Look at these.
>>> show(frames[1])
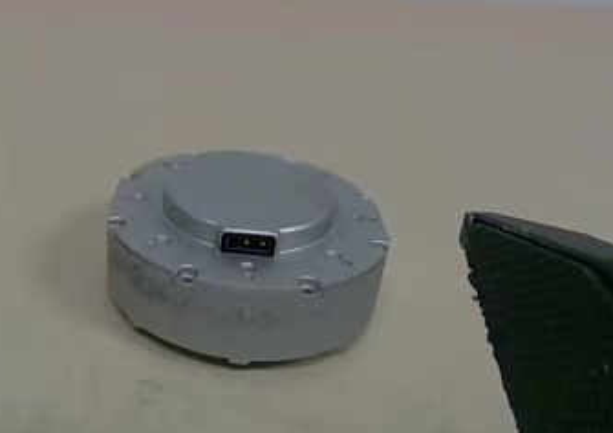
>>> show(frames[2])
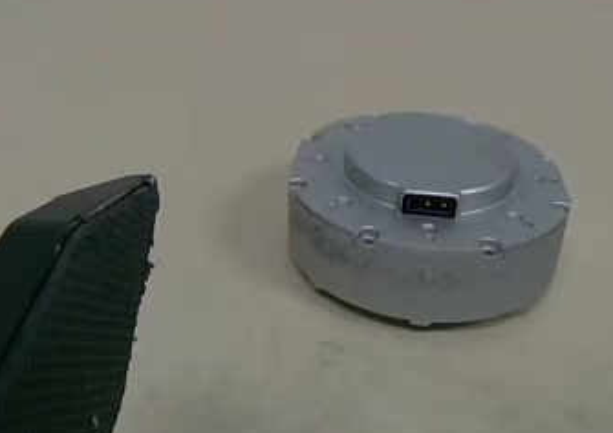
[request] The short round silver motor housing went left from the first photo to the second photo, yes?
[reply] no
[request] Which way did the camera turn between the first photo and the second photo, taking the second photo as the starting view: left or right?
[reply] right
